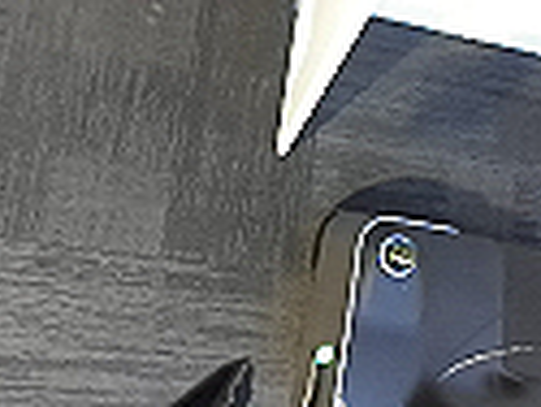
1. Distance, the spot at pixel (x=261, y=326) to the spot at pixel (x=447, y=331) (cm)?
35.5 cm
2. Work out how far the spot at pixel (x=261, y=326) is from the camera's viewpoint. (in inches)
29.1 in
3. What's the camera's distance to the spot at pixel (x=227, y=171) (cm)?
77.5 cm
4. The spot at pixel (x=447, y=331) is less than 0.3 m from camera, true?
no
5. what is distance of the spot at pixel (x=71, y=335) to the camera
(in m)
0.690 m
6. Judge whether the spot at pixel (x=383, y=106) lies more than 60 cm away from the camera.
yes
